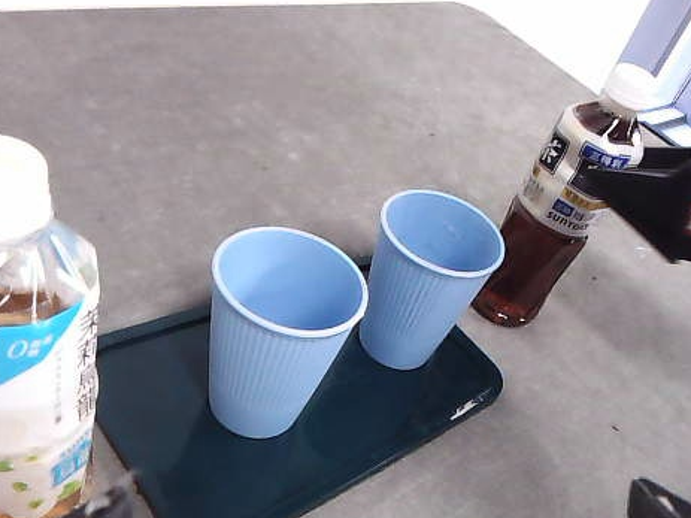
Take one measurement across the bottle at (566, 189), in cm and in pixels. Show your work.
Physical span ~ 21.3 cm
Edge pixels: (485, 315), (644, 70)
Span in the image = sqrt((644 - 485)**2 + (315 - 70)**2) = 292 px
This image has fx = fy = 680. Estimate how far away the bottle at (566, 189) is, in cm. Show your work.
Distance from the camera = focal length * physical span / span in the image = 680 * 21.3 / 292 = 49.6 cm
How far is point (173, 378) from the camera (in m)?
0.43
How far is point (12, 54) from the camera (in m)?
0.61
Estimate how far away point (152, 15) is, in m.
0.75
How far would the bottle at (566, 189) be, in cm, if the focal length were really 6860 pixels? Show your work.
Distance from the camera = focal length * physical span / span in the image = 6860 * 21.3 / 292 = 500.4 cm
